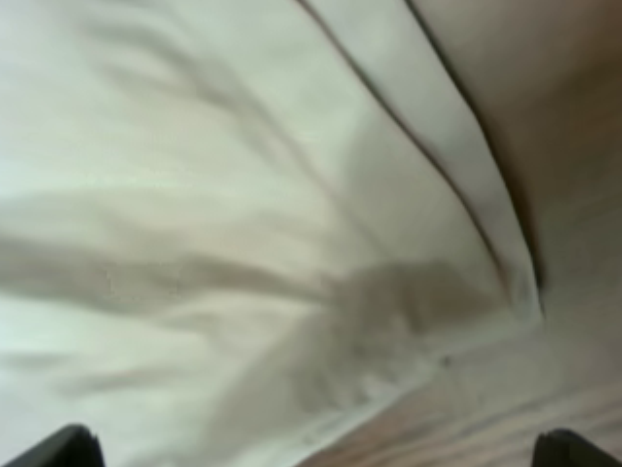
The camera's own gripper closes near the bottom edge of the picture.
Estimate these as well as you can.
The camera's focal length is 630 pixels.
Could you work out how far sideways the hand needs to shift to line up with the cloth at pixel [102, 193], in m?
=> left: 0.074 m
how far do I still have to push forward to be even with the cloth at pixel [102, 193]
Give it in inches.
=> 5.1 in
